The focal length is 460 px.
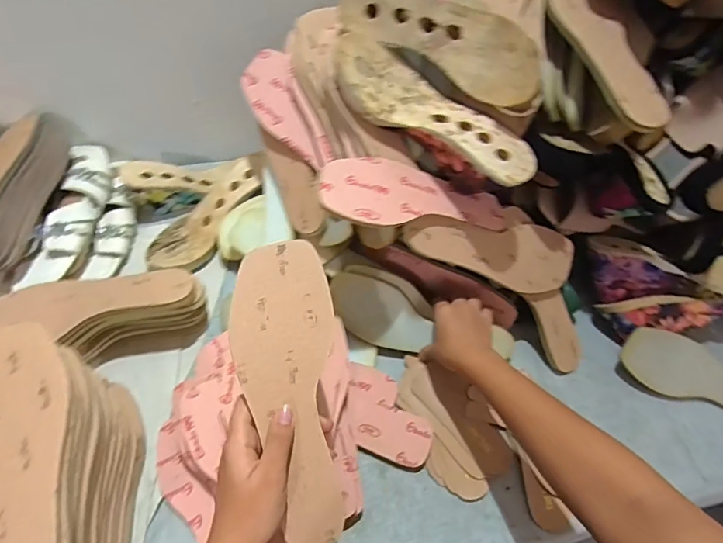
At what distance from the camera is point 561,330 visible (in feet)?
2.04

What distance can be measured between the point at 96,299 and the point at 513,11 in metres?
0.59

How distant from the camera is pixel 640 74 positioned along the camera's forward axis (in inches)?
19.15

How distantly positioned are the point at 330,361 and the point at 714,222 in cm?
50.7

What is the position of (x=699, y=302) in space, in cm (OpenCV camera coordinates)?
(46.4, 4.2, 63.2)

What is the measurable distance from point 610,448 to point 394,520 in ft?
0.84

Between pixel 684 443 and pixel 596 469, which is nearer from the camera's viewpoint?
pixel 596 469

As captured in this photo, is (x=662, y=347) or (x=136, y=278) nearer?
(x=136, y=278)

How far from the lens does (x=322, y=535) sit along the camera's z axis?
353mm

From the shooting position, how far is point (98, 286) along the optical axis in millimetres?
550

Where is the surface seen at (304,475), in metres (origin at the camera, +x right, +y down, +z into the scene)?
(-0.044, 0.159, 0.357)

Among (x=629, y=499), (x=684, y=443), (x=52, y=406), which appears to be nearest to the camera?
(x=629, y=499)

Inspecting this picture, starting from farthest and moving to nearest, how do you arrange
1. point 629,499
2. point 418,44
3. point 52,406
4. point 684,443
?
point 684,443, point 418,44, point 52,406, point 629,499

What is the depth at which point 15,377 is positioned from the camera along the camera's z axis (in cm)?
40.2

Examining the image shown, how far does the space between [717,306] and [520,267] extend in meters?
0.30

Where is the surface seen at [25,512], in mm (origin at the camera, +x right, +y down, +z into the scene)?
(-254, 182, 348)

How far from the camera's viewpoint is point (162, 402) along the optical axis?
58.6 cm

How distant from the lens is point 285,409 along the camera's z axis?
35.4 cm

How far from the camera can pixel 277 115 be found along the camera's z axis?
1.957ft

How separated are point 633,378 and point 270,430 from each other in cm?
51.8

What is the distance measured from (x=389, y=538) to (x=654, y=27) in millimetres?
712

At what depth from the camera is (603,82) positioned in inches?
19.13

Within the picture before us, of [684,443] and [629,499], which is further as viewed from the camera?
[684,443]
